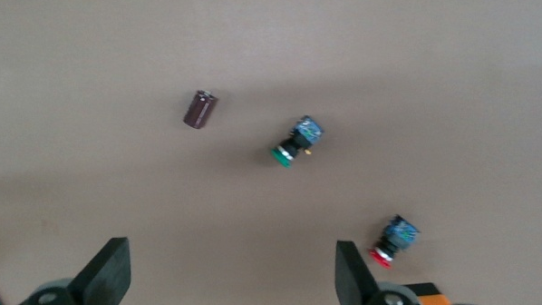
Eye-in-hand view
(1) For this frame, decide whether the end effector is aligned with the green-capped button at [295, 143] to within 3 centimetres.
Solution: Nope.
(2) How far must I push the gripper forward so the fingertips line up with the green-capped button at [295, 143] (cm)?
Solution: 35.4 centimetres.
